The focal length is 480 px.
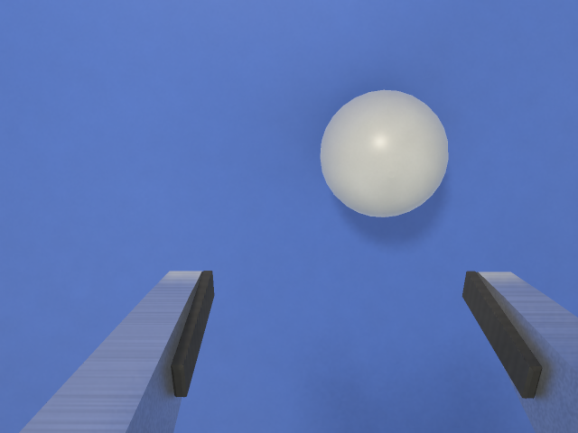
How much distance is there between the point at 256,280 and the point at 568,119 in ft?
0.601

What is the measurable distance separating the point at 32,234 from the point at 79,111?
8.2cm

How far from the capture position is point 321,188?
0.255 meters

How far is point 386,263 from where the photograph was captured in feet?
0.887

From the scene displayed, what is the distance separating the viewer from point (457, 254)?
0.266 m

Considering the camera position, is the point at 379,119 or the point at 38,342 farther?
the point at 38,342

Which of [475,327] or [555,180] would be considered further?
[475,327]

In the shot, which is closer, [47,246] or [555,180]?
[555,180]

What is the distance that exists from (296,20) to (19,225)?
192 millimetres

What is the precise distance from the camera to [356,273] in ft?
0.899

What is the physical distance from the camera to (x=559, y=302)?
27.4cm

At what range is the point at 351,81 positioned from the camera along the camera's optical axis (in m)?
0.232

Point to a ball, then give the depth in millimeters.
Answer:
(384,153), 189 millimeters

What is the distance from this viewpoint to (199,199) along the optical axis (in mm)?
261

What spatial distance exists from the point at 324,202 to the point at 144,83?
111 millimetres

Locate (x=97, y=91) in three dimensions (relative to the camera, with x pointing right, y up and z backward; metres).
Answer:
(-0.096, 0.063, -0.241)

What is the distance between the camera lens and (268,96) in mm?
237

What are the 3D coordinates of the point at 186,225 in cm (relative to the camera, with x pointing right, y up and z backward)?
(-5.8, -0.5, -26.8)
